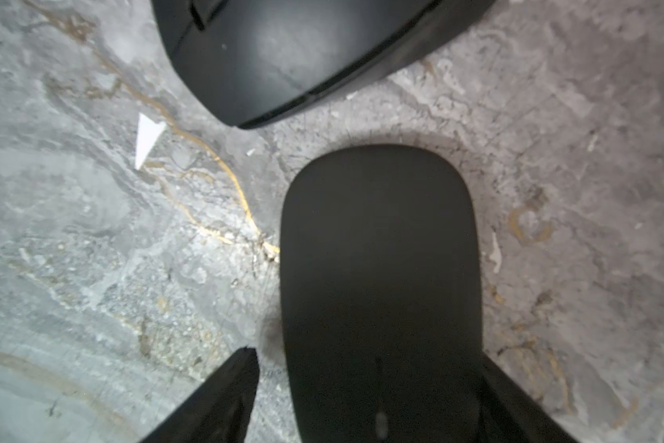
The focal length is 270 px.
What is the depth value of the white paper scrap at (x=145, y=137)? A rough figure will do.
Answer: ~9 centimetres
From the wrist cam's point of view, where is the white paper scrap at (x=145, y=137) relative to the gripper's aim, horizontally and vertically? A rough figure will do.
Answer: 8 centimetres left / 7 centimetres up
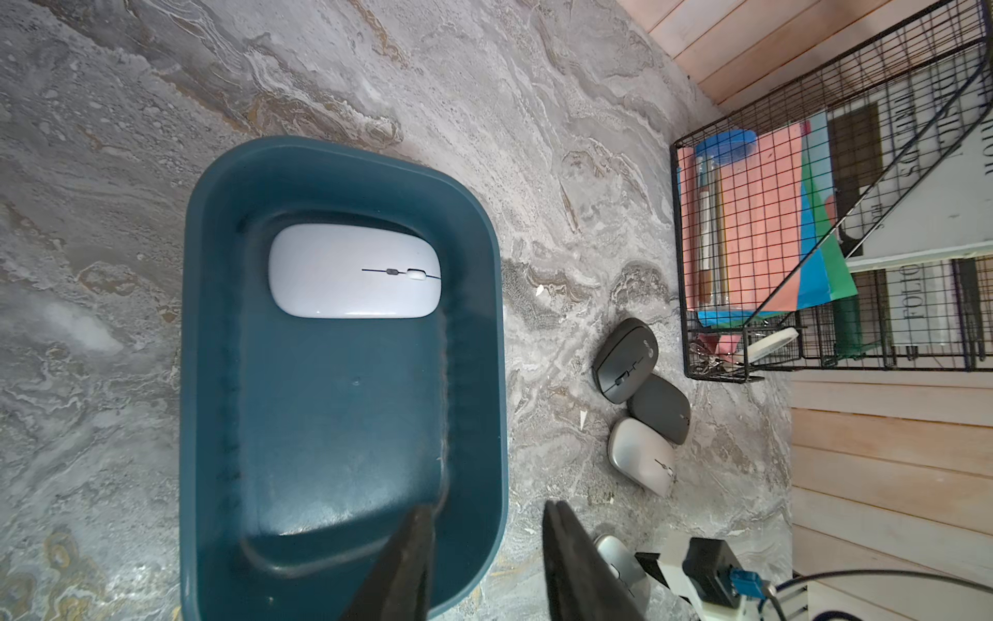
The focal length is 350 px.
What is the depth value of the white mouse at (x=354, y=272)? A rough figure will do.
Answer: ~22 centimetres
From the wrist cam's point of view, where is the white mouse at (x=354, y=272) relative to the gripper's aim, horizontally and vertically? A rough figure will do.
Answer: 9 centimetres left / 1 centimetre up
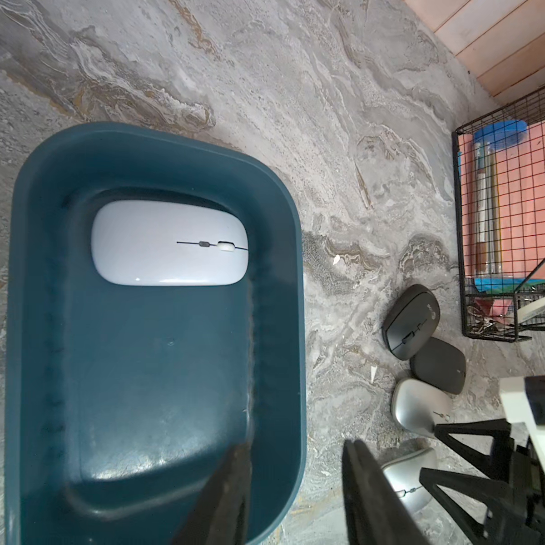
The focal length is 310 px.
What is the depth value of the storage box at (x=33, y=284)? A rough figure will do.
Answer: ~16 centimetres
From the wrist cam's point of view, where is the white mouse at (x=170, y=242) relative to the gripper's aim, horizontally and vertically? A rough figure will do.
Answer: 9 centimetres left / 1 centimetre up
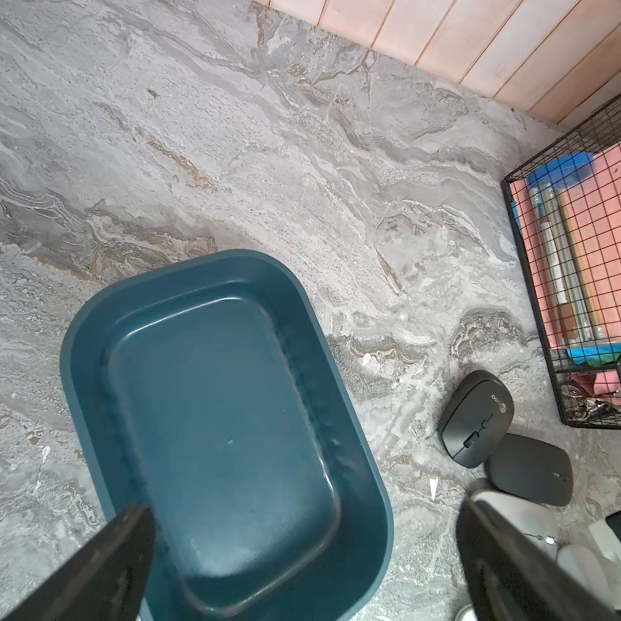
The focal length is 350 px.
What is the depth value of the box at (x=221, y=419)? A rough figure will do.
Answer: ~28 centimetres
